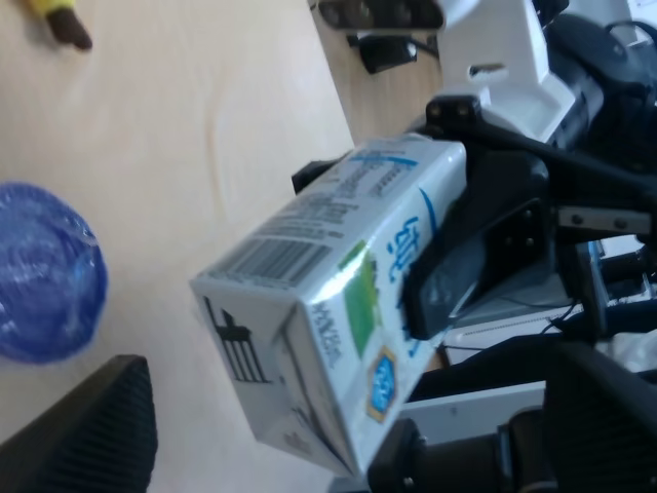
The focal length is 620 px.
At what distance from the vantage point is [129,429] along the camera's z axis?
0.352 ft

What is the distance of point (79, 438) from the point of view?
90mm

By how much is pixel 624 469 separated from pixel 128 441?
0.08 m

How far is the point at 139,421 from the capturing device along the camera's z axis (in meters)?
0.11

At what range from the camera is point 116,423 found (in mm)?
102

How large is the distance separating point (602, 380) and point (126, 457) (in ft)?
0.26

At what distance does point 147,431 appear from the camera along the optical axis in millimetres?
116

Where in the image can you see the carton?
(329, 309)

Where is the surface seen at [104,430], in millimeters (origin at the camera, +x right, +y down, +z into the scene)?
(-35, 28, 97)

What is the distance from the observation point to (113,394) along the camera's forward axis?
0.10 meters

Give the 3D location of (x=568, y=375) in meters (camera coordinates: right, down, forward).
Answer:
(0.042, 0.022, 0.109)

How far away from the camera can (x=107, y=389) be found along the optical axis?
101 millimetres

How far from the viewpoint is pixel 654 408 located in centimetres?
9.0
